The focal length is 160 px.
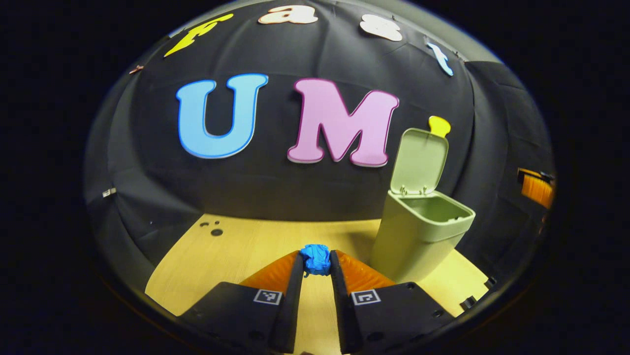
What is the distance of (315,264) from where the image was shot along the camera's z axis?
113 millimetres

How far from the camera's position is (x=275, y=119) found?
1.370 ft

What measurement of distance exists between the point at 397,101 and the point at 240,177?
63.0cm

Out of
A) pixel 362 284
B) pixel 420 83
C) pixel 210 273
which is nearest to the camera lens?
pixel 362 284

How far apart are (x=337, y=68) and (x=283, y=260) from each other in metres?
0.552

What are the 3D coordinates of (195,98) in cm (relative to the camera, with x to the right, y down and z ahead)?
(-37.4, -29.4, 32.2)

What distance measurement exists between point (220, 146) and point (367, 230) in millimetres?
667

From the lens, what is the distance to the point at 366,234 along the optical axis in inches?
23.23

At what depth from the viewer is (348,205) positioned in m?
0.610

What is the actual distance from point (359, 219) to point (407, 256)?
0.398 m

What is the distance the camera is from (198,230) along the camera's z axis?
1.613 ft

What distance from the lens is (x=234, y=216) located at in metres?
0.595

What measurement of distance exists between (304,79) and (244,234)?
63.8 cm

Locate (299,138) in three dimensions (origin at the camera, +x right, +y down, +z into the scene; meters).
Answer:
(-0.043, -0.146, 0.455)

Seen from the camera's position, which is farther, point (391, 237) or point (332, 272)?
point (391, 237)

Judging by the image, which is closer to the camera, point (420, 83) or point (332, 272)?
point (332, 272)

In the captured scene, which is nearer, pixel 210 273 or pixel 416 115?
pixel 210 273

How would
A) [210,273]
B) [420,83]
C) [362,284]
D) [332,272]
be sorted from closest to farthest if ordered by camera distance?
[362,284]
[332,272]
[210,273]
[420,83]

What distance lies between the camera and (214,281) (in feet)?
0.931

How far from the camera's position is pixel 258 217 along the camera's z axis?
608 mm

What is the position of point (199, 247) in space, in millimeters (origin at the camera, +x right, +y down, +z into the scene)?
(-407, 266, 398)

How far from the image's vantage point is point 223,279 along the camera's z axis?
0.994ft

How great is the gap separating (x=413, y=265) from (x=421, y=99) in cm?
64.0
